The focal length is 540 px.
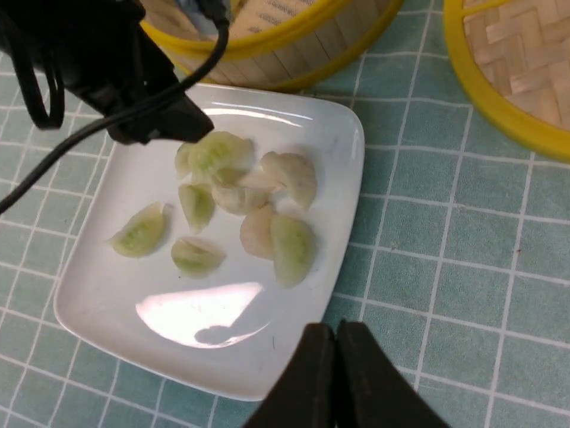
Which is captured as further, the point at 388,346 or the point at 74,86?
the point at 388,346

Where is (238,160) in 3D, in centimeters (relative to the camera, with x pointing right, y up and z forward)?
(-3.9, 4.5, 45.7)

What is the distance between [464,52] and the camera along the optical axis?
39.5 cm

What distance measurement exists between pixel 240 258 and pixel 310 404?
35.8cm

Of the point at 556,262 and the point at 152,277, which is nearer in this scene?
the point at 556,262

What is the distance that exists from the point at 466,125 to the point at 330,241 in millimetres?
132

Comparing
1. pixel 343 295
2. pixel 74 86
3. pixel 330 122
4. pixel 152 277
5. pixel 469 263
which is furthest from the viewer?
pixel 152 277

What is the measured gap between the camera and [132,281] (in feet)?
1.555

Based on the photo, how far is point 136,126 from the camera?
331mm

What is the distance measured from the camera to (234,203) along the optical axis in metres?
0.444

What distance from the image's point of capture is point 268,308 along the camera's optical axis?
41.5 centimetres

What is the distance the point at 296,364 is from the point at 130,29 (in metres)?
0.282

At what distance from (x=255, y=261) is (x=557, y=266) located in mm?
219

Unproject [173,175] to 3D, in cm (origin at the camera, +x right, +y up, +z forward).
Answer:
(-9.9, 3.4, 48.5)

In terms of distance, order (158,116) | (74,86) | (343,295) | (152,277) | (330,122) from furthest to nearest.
(152,277) > (330,122) > (343,295) > (158,116) > (74,86)

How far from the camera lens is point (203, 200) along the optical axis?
46.2 centimetres

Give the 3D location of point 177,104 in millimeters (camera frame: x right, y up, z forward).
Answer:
(-68, 70, 349)

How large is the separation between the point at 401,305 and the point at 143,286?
0.730ft

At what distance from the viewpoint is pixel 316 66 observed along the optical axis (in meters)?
0.443

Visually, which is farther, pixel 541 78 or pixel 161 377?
pixel 161 377

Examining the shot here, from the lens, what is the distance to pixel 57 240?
0.526m

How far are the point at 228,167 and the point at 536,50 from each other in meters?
0.249

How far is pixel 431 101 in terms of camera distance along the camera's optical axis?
40.9 cm
